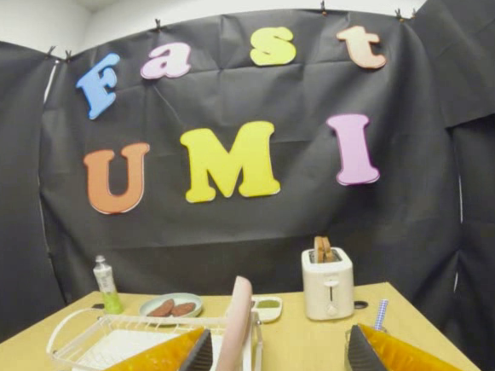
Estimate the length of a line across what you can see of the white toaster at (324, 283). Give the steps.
True size ≈ 12.3 cm
Edge pixels: (303, 285), (353, 282)
Size in pixels = √((353 − 303)² + (285 − 282)²) = 50 px
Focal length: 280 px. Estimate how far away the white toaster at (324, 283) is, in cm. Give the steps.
Distance = focal length × true size ÷ size in pixels = 280 × 12.3 ÷ 50 = 68.9 cm
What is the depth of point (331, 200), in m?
0.971
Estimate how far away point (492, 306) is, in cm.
73.2
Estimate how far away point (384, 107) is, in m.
0.924
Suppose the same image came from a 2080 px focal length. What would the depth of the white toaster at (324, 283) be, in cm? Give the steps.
Distance = focal length × true size ÷ size in pixels = 2080 × 12.3 ÷ 50 = 511.7 cm
